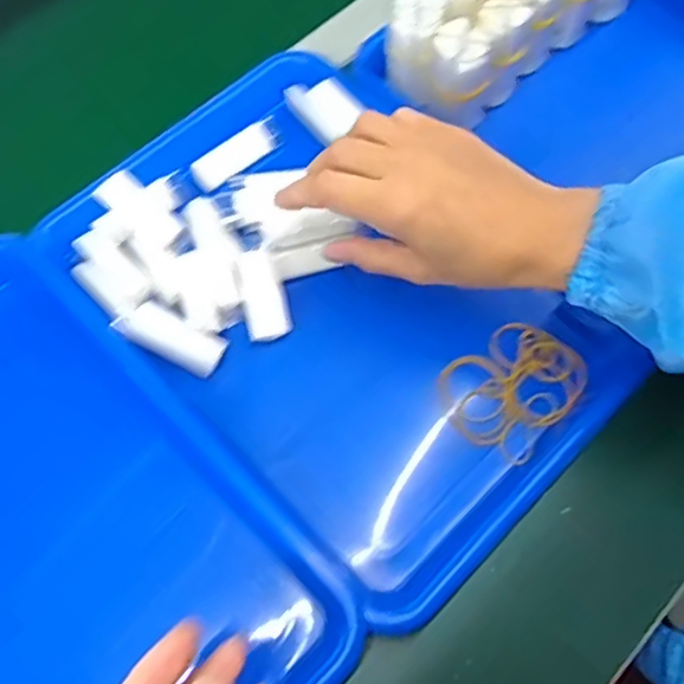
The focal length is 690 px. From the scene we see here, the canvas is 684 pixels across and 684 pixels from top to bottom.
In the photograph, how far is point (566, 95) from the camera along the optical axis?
56.7 cm

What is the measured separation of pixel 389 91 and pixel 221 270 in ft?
0.57

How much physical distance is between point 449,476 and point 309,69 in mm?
295

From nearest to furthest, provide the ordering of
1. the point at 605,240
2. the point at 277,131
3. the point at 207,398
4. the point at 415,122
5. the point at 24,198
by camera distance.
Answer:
the point at 605,240
the point at 415,122
the point at 207,398
the point at 277,131
the point at 24,198

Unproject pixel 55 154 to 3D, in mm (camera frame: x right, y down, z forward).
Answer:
(-586, -383, 1409)

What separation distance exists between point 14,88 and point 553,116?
1.05 metres

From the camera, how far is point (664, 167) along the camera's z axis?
32.6 cm

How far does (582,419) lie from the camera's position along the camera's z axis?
408mm

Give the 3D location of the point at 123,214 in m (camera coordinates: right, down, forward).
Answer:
(-0.139, -0.081, 0.440)

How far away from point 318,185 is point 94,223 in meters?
0.17

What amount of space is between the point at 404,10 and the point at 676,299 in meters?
0.25

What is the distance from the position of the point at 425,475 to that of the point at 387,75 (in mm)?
273

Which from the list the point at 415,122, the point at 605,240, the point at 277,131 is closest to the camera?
the point at 605,240

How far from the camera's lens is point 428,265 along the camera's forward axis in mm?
368

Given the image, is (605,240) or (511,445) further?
(511,445)

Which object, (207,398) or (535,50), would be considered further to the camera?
(535,50)

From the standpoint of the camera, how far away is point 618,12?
512 mm

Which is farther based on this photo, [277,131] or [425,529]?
[277,131]

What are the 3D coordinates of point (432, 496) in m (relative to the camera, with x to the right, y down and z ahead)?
(0.051, 0.088, 0.391)

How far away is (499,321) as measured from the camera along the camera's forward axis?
43.9 cm

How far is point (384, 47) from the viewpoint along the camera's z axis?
46.8 centimetres

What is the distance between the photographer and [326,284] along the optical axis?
1.447ft

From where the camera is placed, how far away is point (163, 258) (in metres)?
0.44
